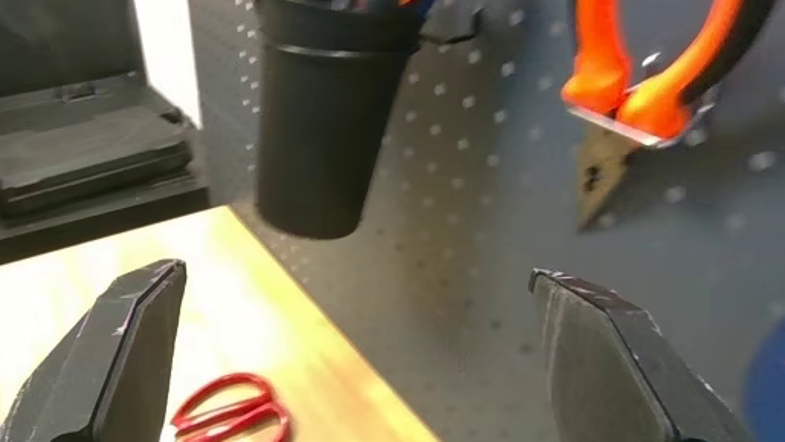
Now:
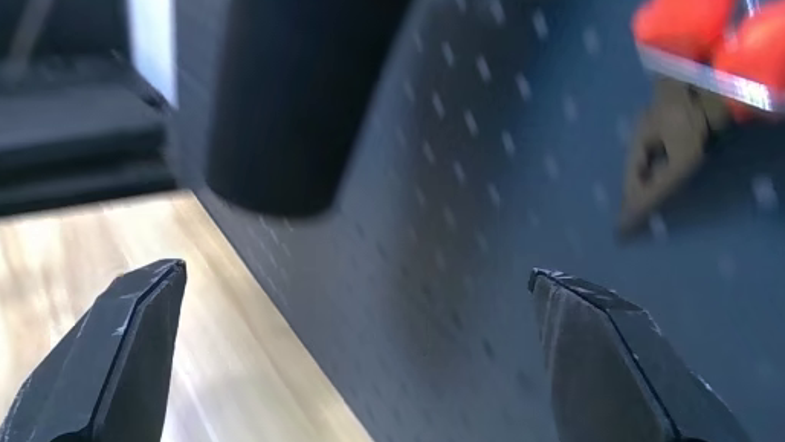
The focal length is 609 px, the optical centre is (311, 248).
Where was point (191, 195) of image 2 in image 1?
[227, 209]
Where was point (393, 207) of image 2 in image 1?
[407, 213]
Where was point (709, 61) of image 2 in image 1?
[614, 115]
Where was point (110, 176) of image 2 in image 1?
[145, 195]
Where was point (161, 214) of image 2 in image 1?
[202, 229]
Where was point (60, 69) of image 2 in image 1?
[82, 95]
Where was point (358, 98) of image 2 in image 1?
[370, 141]
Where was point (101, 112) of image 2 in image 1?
[129, 135]
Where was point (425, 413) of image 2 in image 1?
[450, 382]
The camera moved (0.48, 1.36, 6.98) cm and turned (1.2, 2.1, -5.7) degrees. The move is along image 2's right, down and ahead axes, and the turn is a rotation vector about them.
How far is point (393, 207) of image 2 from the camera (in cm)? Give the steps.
Same point in image 1: (407, 213)
Lens distortion: small
Without the rotation = (407, 213) rotated by (-1.2, -2.1, 5.7) degrees = (387, 234)
Shift in y = 234 - 207 = 27 px
Pixels from centre = 234 - 248 = -14 px
Depth = (focal length · move down - pixels from centre · move ahead) / shift = (609 · 1.36 - (-14) · 6.98) / 27 = (828.24 - (-97.72)) / 27 = 925.96 / 27 = 34.3 cm
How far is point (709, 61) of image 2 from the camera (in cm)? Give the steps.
Same point in image 1: (614, 115)
Lens distortion: small
Without the rotation = (614, 115) rotated by (-1.2, -2.1, 5.7) degrees = (596, 159)
Shift in x = 596 - 709 = -113 px
Pixels from centre = 596 - 311 = 285 px
Depth = (focal length · move right - pixels from centre · move ahead) / shift = (609 · 0.48 - 285 · 6.98) / (-113) = (292.32 - 1989.3) / (-113) = -1696.98 / (-113) = 15.0 cm
